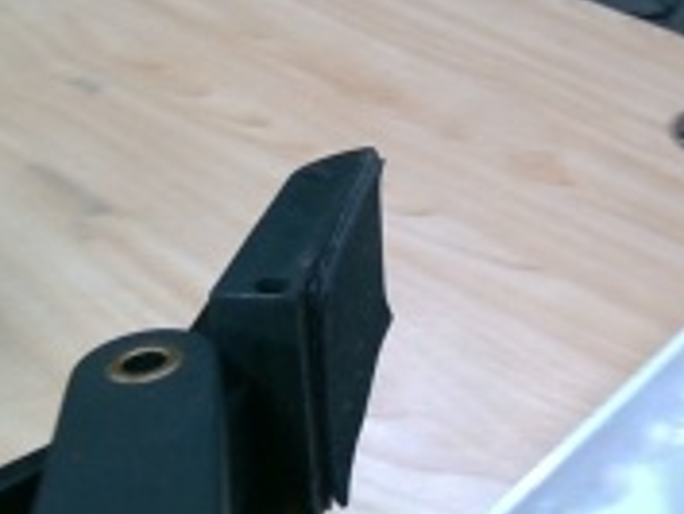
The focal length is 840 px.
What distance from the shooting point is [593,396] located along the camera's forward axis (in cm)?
34.2

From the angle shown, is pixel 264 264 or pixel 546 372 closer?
pixel 264 264

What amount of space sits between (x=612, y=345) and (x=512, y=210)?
9.3cm

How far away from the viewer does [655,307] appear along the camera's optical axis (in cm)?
36.9

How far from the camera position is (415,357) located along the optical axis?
0.36m

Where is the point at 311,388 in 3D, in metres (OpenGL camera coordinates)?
(-0.002, -0.011, -0.076)

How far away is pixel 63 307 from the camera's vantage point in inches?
15.92

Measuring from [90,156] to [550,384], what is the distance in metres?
0.27

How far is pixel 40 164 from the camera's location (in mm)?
473

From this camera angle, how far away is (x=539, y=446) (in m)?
0.33

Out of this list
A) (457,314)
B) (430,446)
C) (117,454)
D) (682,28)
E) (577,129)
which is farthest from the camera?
(682,28)

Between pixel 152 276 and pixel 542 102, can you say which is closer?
pixel 152 276

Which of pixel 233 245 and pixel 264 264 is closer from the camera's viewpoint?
pixel 264 264

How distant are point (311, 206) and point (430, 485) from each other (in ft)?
0.84

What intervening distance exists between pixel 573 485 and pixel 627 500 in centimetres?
2.7

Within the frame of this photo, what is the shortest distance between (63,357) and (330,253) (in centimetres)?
32.8

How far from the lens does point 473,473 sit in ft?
1.07

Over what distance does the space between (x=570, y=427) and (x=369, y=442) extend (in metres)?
0.08

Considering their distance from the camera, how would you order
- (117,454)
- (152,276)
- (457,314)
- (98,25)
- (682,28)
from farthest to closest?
1. (682,28)
2. (98,25)
3. (152,276)
4. (457,314)
5. (117,454)

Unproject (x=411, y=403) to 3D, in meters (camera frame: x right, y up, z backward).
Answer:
(0.030, -0.059, -0.349)

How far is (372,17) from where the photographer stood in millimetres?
550

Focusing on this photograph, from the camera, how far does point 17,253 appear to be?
0.43 meters

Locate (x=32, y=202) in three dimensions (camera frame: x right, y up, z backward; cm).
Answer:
(-15.1, 2.8, -45.3)
